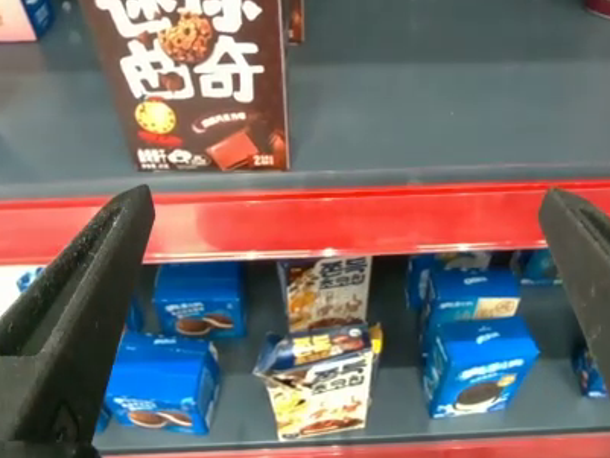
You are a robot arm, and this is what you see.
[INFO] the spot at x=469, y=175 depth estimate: 287 millimetres
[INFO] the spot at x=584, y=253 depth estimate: 105 millimetres
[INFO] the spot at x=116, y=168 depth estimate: 301 millimetres
